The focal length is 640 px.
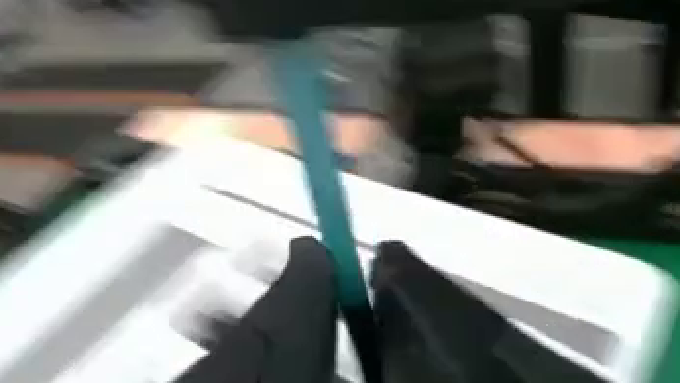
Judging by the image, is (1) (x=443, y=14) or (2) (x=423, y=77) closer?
(1) (x=443, y=14)

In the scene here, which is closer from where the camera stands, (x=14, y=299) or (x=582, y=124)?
(x=14, y=299)

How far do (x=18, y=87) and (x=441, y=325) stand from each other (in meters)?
3.669

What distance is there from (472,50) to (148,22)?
12.187 feet

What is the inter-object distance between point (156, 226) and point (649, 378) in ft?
1.152

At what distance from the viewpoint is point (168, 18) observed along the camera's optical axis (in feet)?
12.424

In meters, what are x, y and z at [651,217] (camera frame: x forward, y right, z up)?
(0.468, 0.222, -0.018)

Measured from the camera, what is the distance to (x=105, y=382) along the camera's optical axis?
0.401m

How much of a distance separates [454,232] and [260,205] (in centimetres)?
15.1

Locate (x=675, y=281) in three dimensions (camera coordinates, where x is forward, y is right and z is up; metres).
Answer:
(0.421, 0.213, -0.057)

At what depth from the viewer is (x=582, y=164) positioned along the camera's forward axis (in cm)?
52.9

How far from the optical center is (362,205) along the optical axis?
47.4cm

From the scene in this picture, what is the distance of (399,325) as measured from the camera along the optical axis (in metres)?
0.085

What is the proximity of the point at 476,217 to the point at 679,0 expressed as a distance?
46.3cm

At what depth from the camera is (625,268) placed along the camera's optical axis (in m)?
0.385

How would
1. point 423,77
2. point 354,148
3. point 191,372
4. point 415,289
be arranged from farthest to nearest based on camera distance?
point 354,148
point 423,77
point 415,289
point 191,372

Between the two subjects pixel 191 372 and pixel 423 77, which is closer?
pixel 191 372

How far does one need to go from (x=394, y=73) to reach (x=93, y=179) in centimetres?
34.6

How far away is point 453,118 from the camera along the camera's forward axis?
1.642 feet

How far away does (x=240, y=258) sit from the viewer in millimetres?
468

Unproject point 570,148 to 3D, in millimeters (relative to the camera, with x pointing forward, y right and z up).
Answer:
(551, 195, 37)

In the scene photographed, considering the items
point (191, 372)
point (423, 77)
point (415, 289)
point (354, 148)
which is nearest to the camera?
point (191, 372)

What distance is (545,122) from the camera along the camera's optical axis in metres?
0.594
